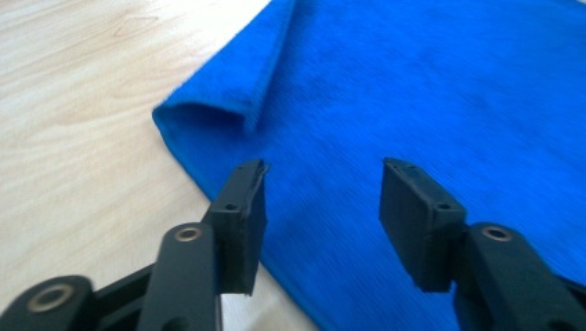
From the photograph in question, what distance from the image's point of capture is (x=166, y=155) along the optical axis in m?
0.153

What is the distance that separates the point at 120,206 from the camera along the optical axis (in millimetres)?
139

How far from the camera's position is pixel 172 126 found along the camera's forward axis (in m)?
0.158

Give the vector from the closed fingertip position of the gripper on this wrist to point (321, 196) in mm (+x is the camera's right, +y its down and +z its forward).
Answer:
(4, 7, 29)

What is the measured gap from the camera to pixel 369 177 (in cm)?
14.8

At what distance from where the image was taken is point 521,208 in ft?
0.468

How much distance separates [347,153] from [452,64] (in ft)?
0.331

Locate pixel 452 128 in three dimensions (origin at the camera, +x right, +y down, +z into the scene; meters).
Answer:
(0.088, -0.020, 0.165)

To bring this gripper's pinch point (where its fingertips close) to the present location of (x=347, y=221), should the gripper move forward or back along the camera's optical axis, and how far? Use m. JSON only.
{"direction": "forward", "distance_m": 0.023}

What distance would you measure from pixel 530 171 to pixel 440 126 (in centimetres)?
4.9

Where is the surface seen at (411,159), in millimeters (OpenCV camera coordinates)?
(61, -3, 155)

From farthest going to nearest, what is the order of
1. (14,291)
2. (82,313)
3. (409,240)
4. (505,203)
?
1. (505,203)
2. (14,291)
3. (409,240)
4. (82,313)

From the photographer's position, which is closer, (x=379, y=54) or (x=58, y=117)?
(x=58, y=117)

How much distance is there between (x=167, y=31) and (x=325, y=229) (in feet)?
0.559

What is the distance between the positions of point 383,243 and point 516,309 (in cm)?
8.6

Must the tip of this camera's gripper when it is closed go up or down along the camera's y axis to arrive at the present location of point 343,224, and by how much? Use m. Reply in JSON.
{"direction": "down", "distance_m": 0.019}

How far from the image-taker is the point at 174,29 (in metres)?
0.203

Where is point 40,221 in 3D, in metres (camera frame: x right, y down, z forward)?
(-0.114, 0.025, 0.134)

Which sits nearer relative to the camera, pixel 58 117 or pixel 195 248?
pixel 195 248

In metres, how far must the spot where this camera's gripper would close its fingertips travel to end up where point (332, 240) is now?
0.032

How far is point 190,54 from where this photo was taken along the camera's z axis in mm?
191

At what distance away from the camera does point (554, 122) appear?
17.0cm

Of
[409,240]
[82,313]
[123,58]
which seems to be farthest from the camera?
[123,58]

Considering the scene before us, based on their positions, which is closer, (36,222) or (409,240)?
(409,240)

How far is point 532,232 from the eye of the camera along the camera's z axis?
13.7 centimetres

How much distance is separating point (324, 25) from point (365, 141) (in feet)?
0.320

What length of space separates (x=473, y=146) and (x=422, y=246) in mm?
110
